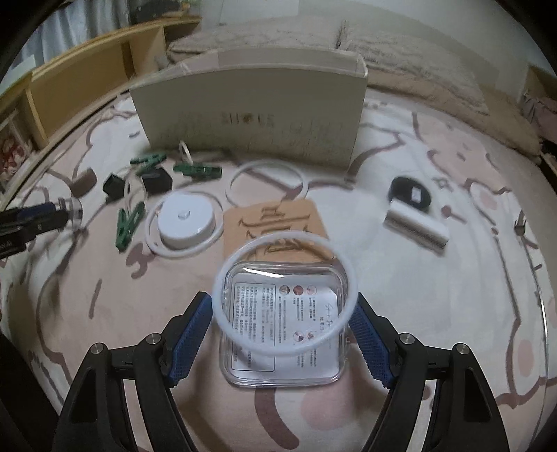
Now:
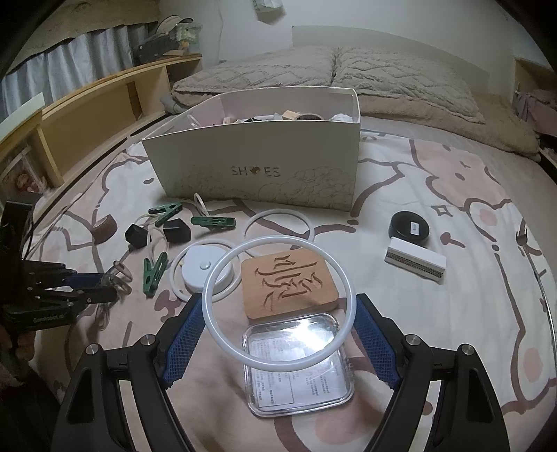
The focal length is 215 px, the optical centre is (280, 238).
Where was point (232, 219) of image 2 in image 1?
[218, 169]
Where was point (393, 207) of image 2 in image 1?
[394, 172]
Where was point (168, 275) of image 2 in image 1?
[143, 226]
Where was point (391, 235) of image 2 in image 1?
[390, 198]
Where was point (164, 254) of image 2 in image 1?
[141, 204]
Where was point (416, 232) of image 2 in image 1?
[418, 198]
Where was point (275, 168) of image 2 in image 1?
[269, 118]
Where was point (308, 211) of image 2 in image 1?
[302, 165]
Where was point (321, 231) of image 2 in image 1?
[315, 186]
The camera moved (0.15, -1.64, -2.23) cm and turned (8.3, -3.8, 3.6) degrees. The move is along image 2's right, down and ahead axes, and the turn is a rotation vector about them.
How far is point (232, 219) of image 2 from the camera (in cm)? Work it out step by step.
Match in image 1: (218, 169)
Lens distortion: too large to triangulate
Estimated depth ~ 24.3 cm
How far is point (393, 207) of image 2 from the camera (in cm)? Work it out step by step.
Match in image 1: (394, 172)
Lens distortion: too large to triangulate
Estimated depth ~ 25.1 cm
